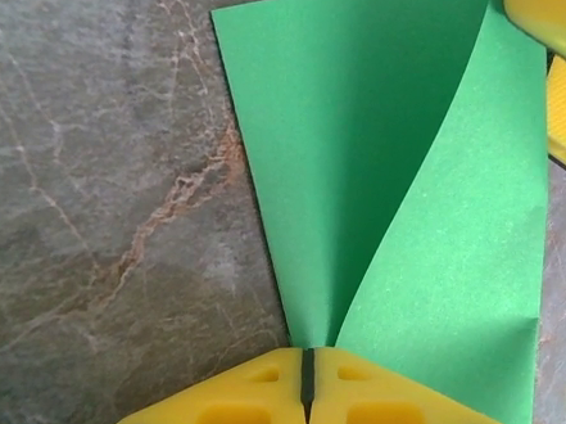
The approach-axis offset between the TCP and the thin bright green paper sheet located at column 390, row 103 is 0.7 inches.
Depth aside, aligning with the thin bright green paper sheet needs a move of 0.6 inches to the right and 1.8 inches up.
